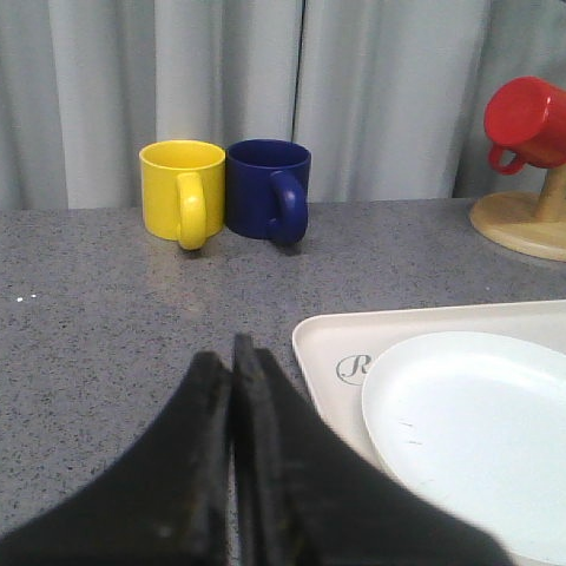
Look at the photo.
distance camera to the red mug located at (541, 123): 0.506 m
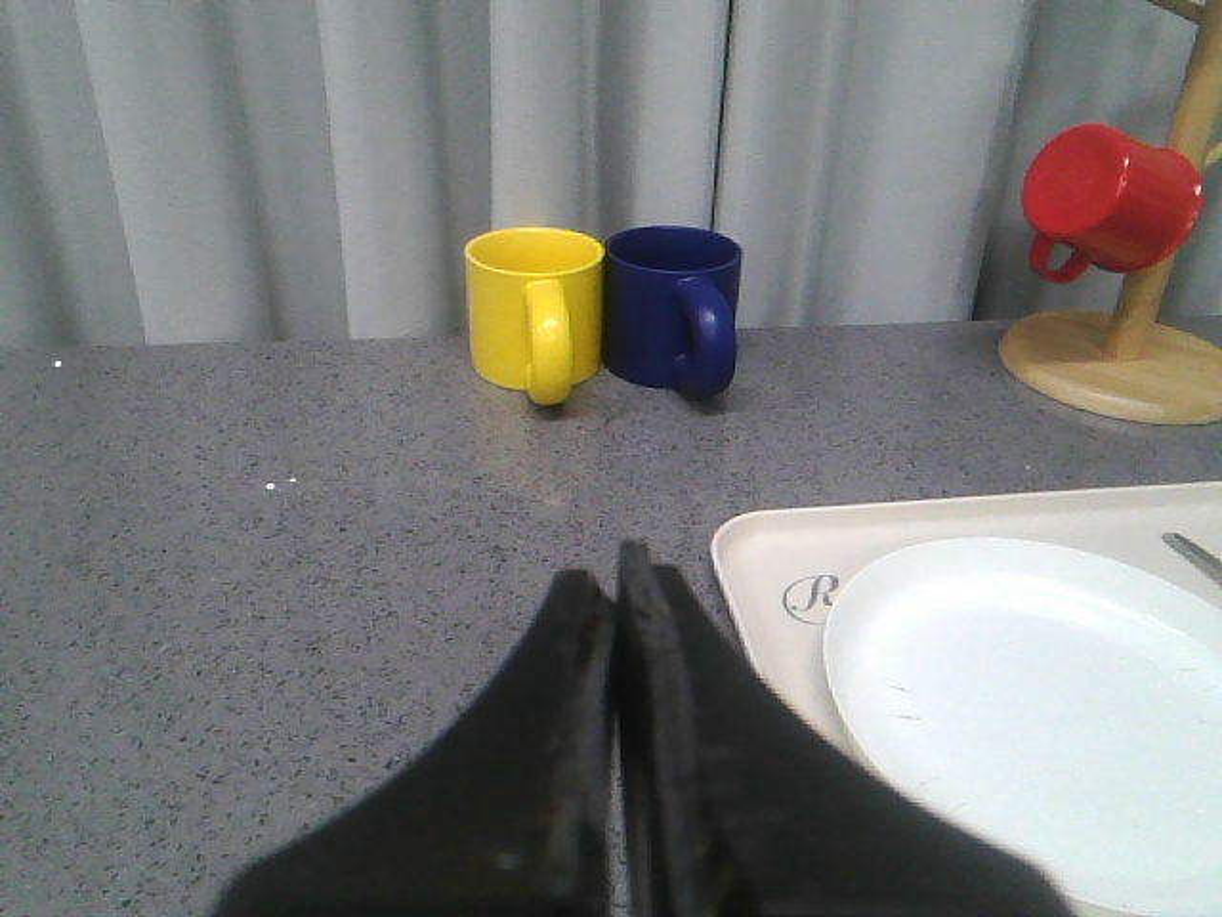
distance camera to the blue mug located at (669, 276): 0.567 m
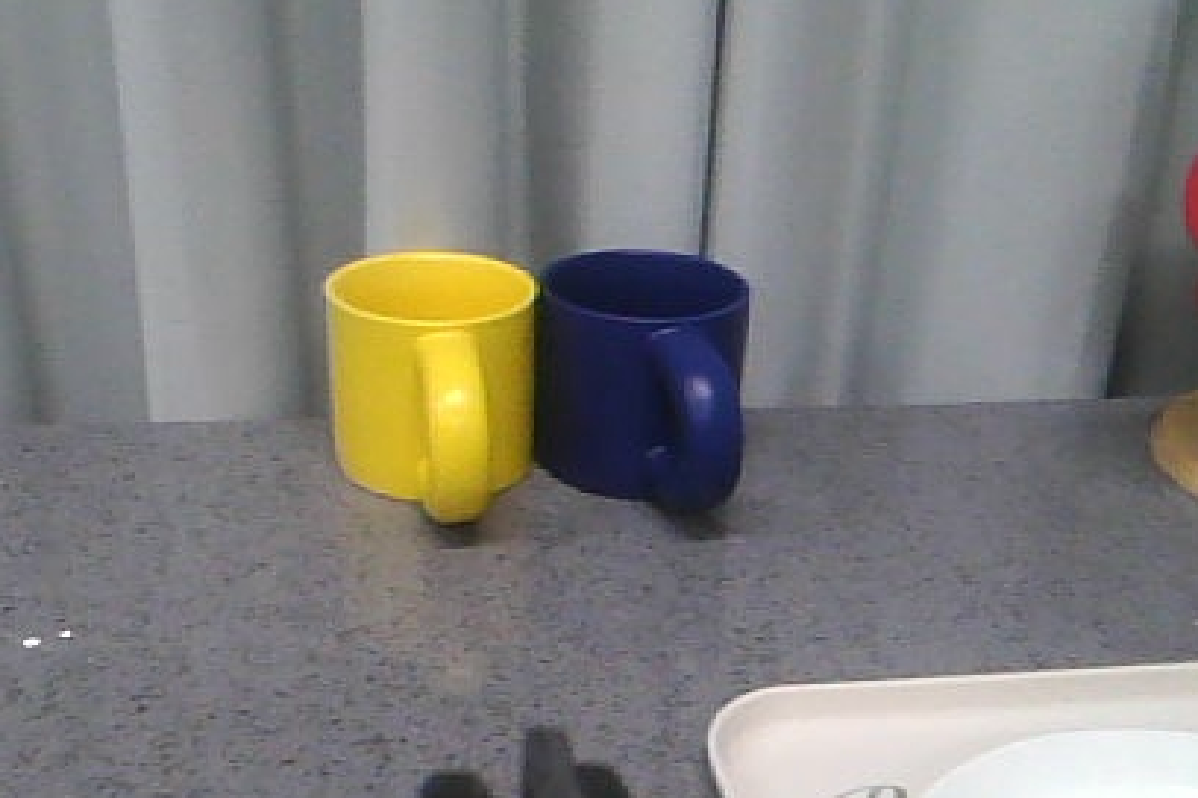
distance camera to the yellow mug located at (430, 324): 0.562 m
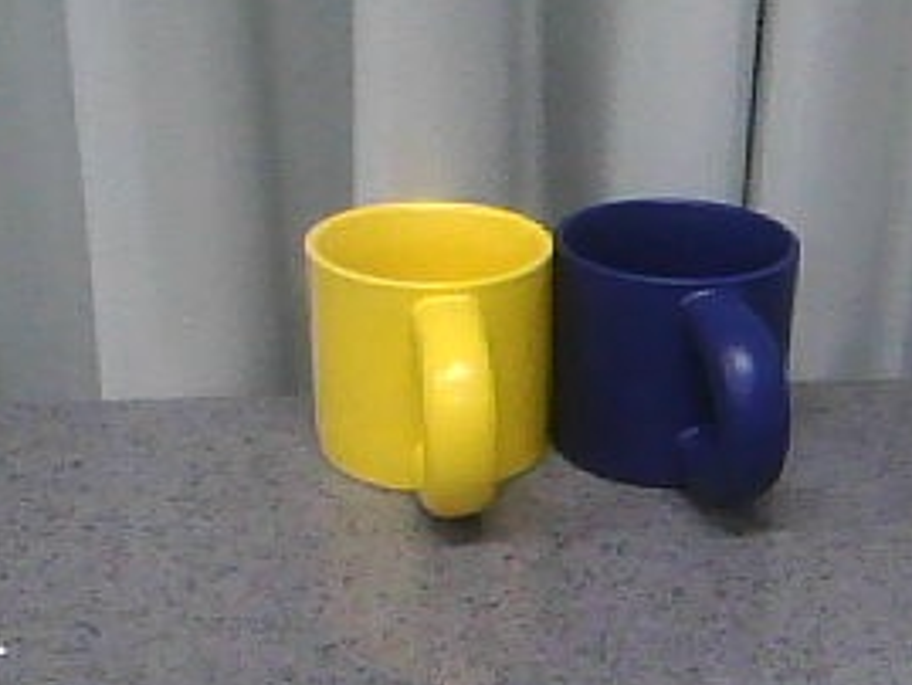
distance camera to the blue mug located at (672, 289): 0.566 m
